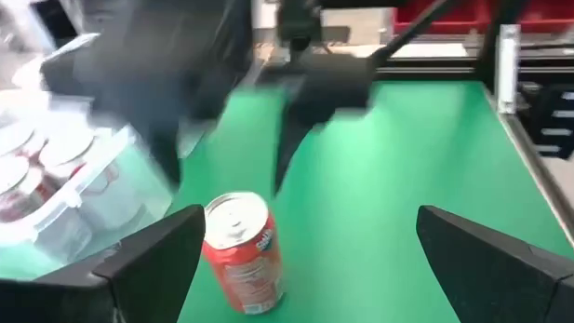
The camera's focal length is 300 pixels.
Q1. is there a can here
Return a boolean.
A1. true

